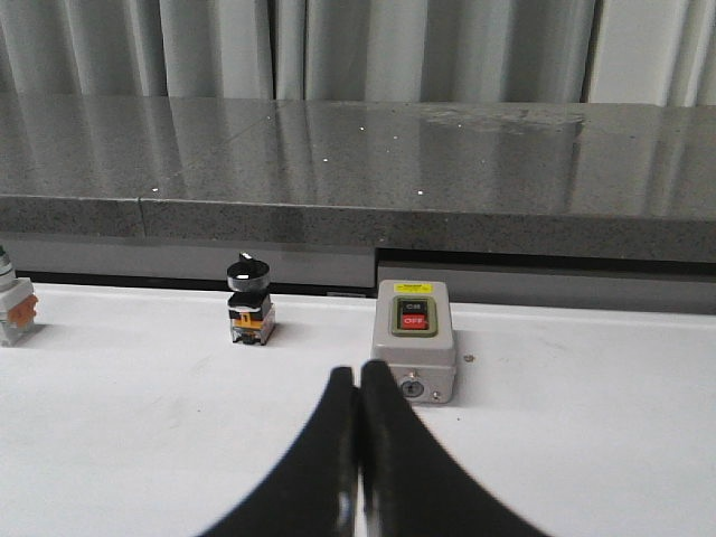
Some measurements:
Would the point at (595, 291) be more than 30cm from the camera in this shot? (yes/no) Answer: yes
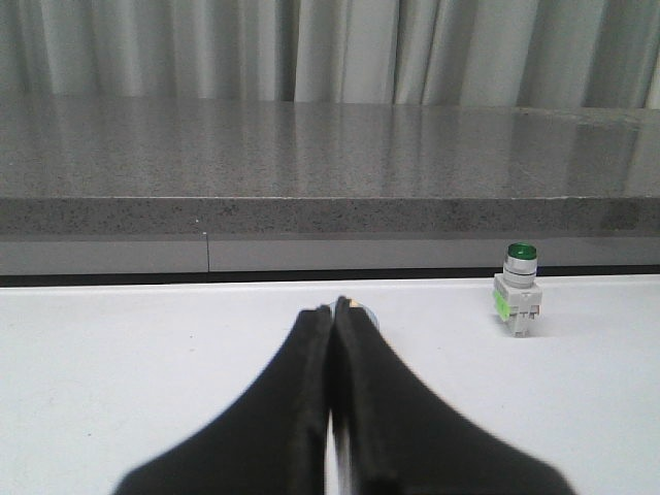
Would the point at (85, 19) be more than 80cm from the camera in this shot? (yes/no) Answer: yes
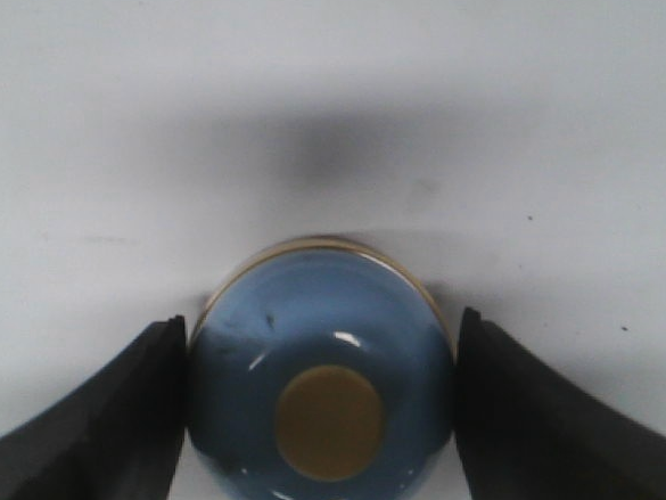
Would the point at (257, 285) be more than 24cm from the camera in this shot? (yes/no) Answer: no
